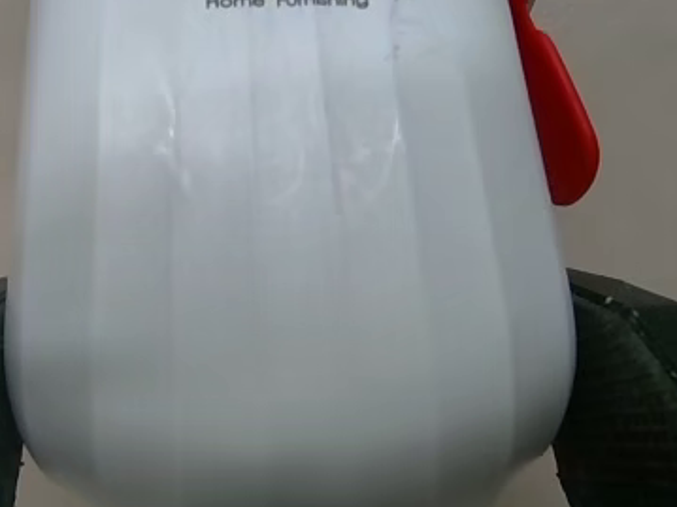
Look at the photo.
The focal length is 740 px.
[request] dist the spot at pixel <148, 328> to the spot at pixel <21, 374>? Report lengths in m.
[reply] 0.014
[request] Estimate depth: the spot at pixel <528, 117>. Report lengths in m.
[reply] 0.090
[request] Where along the depth axis is the spot at pixel <21, 374>, counting from the camera? Report lengths in m.
[reply] 0.071
[request] What depth does the camera see the spot at pixel <125, 85> at? Report lengths in m.
[reply] 0.081
[request] Is the spot at pixel <21, 155> out past 0.2 meters from the camera?
[reply] no
[request] Checking: how far is the spot at pixel <148, 328> from my camera right now? Report lengths in m.
[reply] 0.070
